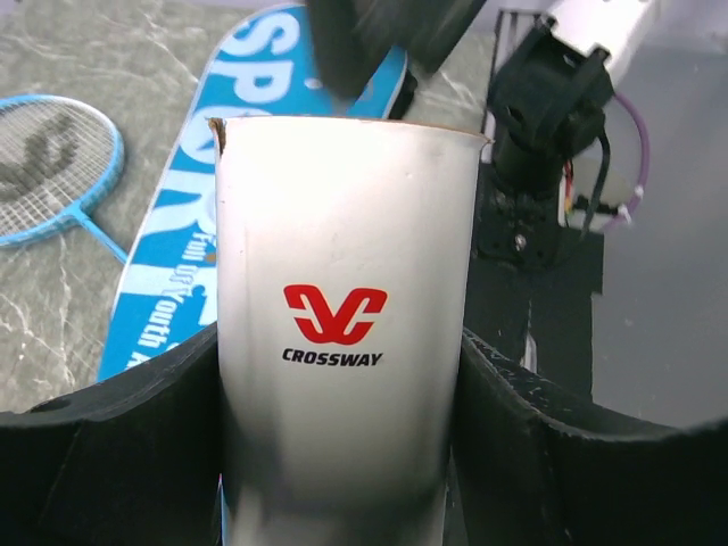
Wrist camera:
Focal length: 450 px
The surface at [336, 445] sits 0.094 m from the camera.
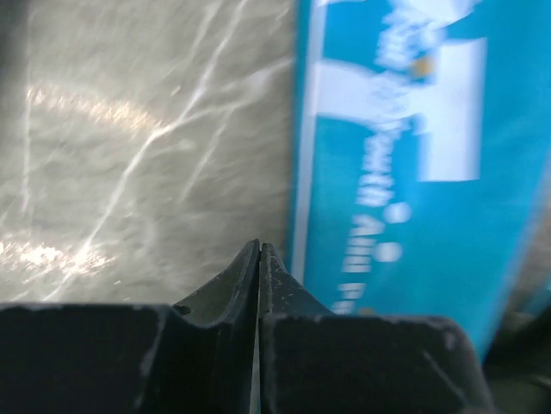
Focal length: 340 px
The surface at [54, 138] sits 0.162 m from the camera.
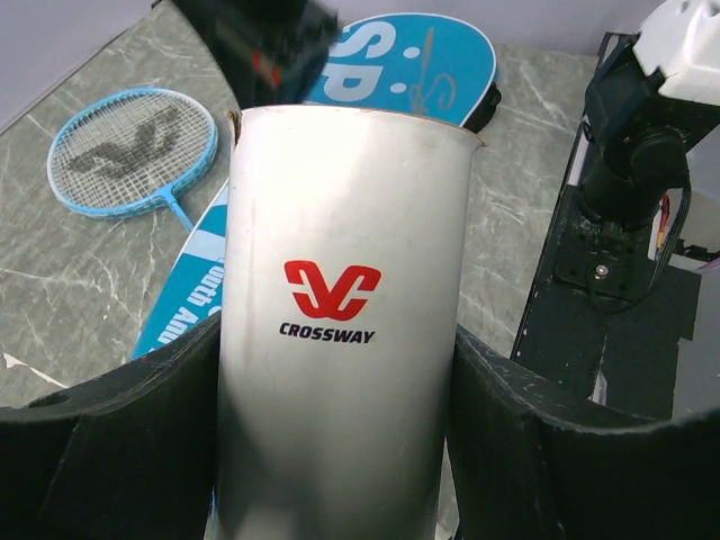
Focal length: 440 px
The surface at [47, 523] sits 0.063 m from the camera.
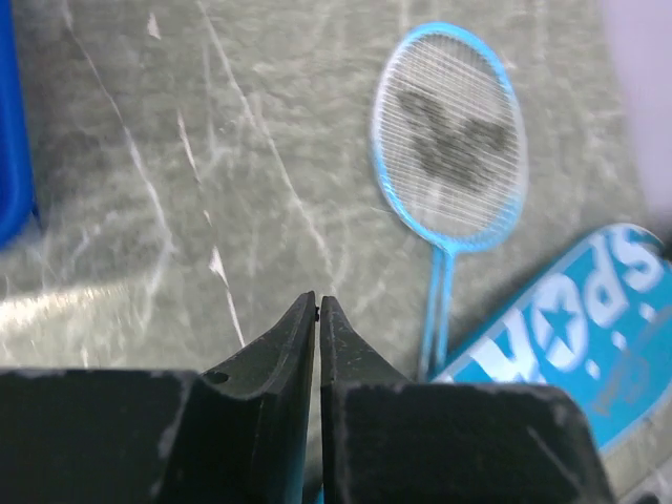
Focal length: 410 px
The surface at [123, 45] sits 0.314 m from the camera.
